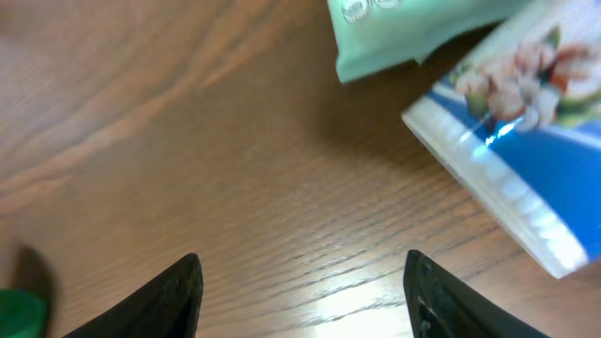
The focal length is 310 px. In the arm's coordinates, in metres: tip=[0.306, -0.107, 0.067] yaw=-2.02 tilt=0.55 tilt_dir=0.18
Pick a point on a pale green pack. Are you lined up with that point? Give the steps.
Pale green pack: pixel (389, 31)
Going straight down, the gripper lands at: (346, 230)
Offset right in the picture ≈ 0.023 m
Offset up in the picture ≈ 0.099 m
Picture right, in the arm's axes = (cos(yaw), sin(yaw)) = (cos(-2.02), sin(-2.02)) = (-0.434, -0.901)
Picture up, in the arm's axes = (-sin(yaw), cos(yaw)) = (0.901, -0.434)
Move = offset right · picture right + offset up · picture up = 0.023 · (-0.434, -0.901) + 0.099 · (0.901, -0.434) = (0.079, -0.064) m
Goal = tip + move = (0.306, -0.107) + (0.079, -0.064) = (0.385, -0.171) m
Length of the move = √(0.079² + (-0.064)²) = 0.102 m
Lined up (within 0.02 m)? 0.102 ≥ 0.02, so no
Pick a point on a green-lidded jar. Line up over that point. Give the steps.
Green-lidded jar: pixel (22, 304)
Going straight down, the gripper lands at: (346, 230)
Offset right in the picture ≈ -0.265 m
Offset up in the picture ≈ -0.078 m
Picture right, in the arm's axes = (cos(yaw), sin(yaw)) = (cos(-2.02), sin(-2.02)) = (-0.434, -0.901)
Picture up, in the arm's axes = (-sin(yaw), cos(yaw)) = (0.901, -0.434)
Move = offset right · picture right + offset up · picture up = -0.265 · (-0.434, -0.901) + (-0.078) · (0.901, -0.434) = (0.045, 0.273) m
Goal = tip + move = (0.306, -0.107) + (0.045, 0.273) = (0.351, 0.166) m
Length of the move = √(0.045² + 0.273²) = 0.277 m
Lined up already (within 0.02 m)? 0.277 ≥ 0.02, so no
